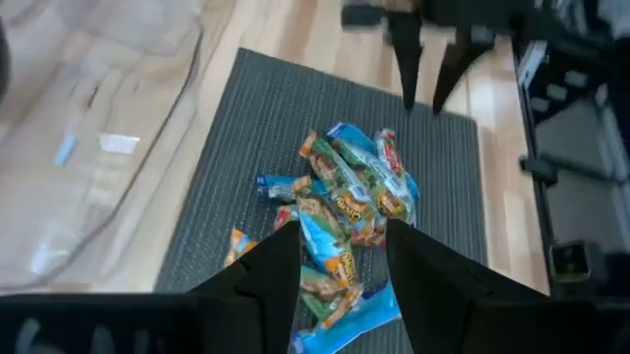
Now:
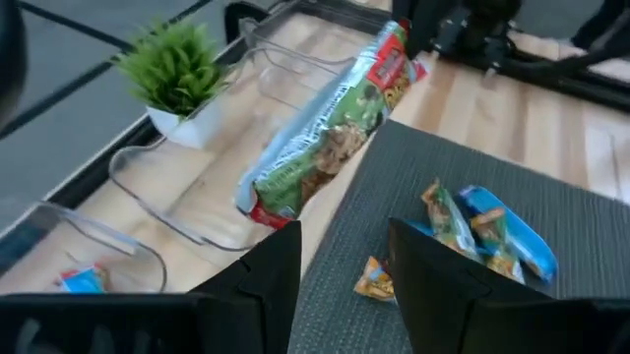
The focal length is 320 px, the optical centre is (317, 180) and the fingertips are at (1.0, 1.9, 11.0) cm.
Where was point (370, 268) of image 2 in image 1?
[235, 241]
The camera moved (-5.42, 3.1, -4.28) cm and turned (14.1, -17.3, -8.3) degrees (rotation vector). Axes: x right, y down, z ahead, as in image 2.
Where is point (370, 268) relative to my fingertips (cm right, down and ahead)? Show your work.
Same point in image 1: (235, 241)
Lens distortion: small
Without the rotation = (235, 241) rotated by (-14.1, 17.3, 8.3) degrees = (317, 318)
Disparity in x = 317 - 370 = -53 px
Pixels from centre = 317 - 317 = 0 px
Depth = (focal length * move right - pixels from centre * move ahead) / disparity = (320 * (-5.42) - 0 * (-4.28)) / (-53) = (-1734.4 - 0) / (-53) = -1734.4 / (-53) = 32.7 cm
Right of the camera = (x - centre x) * depth / focal length = (370 - 317) * 32.7 / 320 = 5.4 cm
Down from the camera = (y - centre y) * depth / focal length = (268 - 180) * 32.7 / 320 = 9.0 cm
Offset = (right, down, depth) - fingertips = (5.4, 9.0, 32.7) - (1.0, 1.9, 11.0) = (4.4, 7.1, 21.7) cm
If I closed now, would that point be between the fingertips? no
